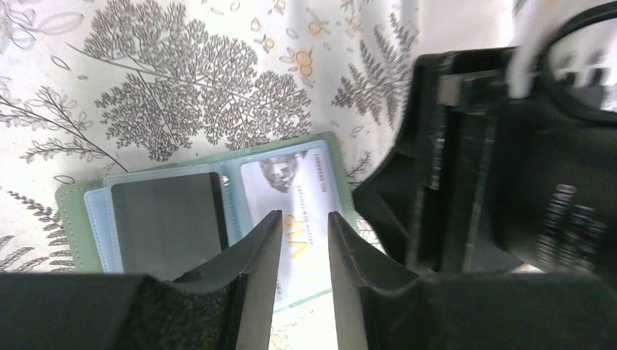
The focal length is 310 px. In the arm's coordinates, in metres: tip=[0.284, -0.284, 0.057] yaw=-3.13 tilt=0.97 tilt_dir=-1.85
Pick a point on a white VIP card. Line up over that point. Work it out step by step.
White VIP card: pixel (288, 181)
Going straight down, the gripper lands at: (274, 210)
Gap right in the image ~ 0.008 m
Gap up in the image ~ 0.018 m
Image right, in the arm's axes = (cos(yaw), sin(yaw)) = (cos(-3.13), sin(-3.13)) = (-1.000, -0.012)
Image up, in the arm's axes = (-sin(yaw), cos(yaw)) = (0.012, -1.000)
Move = gap right * image right + gap up * image up = 0.008 * (-1.000, -0.012) + 0.018 * (0.012, -1.000) = (-0.008, -0.018) m
Target = tip + move = (0.284, -0.284) + (-0.008, -0.018) = (0.276, -0.302) m
Distance to move = sqrt((-0.008)**2 + (-0.018)**2) = 0.01970 m
Lined up already (within 0.02 m)? 0.01970 < 0.02, so yes
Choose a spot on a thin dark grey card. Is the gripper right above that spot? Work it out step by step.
Thin dark grey card: pixel (168, 209)
Going straight down, the gripper lands at: (274, 210)
Gap right in the image ~ -0.061 m
Gap up in the image ~ 0.002 m
Image right, in the arm's axes = (cos(yaw), sin(yaw)) = (cos(-3.13), sin(-3.13)) = (-1.000, -0.012)
Image up, in the arm's axes = (-sin(yaw), cos(yaw)) = (0.012, -1.000)
Move = gap right * image right + gap up * image up = -0.061 * (-1.000, -0.012) + 0.002 * (0.012, -1.000) = (0.061, -0.001) m
Target = tip + move = (0.284, -0.284) + (0.061, -0.001) = (0.345, -0.285) m
Distance to move = sqrt(0.061**2 + (-0.001)**2) = 0.061 m
Lined up (within 0.02 m)? 0.061 >= 0.02, so no
